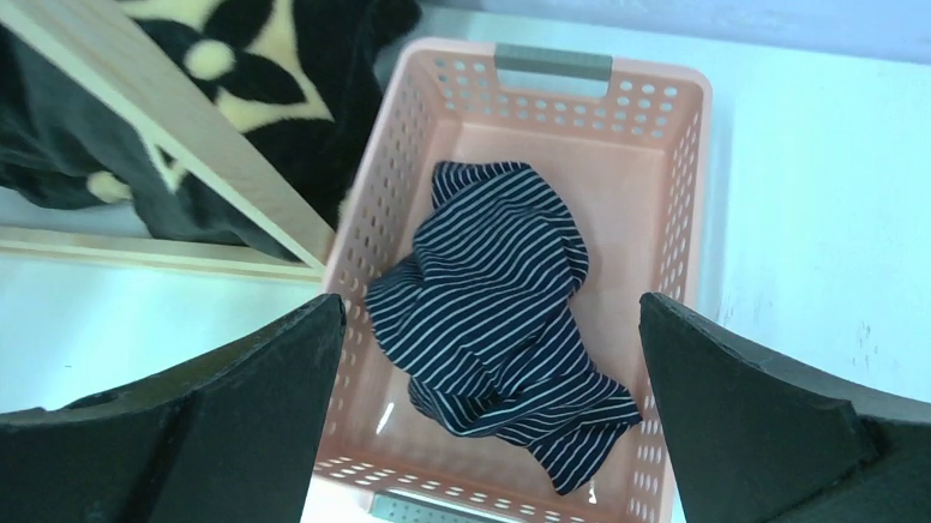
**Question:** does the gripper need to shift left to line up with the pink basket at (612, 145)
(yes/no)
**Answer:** No

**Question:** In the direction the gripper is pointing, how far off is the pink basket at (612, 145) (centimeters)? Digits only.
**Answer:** 23.7

